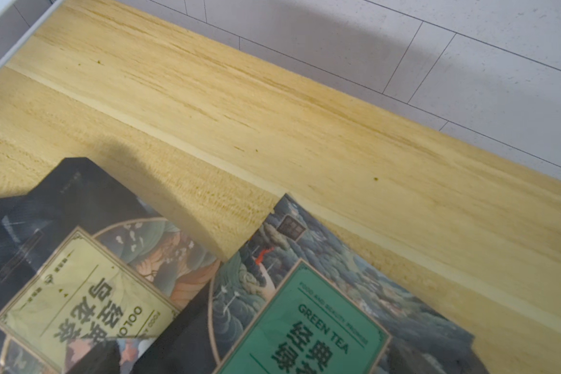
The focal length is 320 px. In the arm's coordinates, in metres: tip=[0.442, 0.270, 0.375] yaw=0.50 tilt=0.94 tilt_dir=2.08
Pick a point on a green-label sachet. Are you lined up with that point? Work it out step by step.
Green-label sachet: at (298, 346)
Spot straight below the gripper: (253, 357)
Offset right in the image ≈ 0.014 m
Offset up in the image ≈ 0.003 m
Image right, in the arm's axes = (cos(yaw), sin(yaw)) = (cos(0.50), sin(0.50)) = (0.878, 0.479)
Image up, in the arm's axes = (-sin(yaw), cos(yaw)) = (-0.479, 0.878)
Move = offset right × image right + offset up × image up = 0.014 × (0.878, 0.479) + 0.003 × (-0.479, 0.878) = (0.011, 0.009) m
New position = tip + move = (0.442, 0.270) + (0.011, 0.009) = (0.453, 0.279) m
Length of the move = √(0.011² + 0.009²) = 0.014 m
Lined up (within 0.02 m)? 0.014 < 0.02, so yes
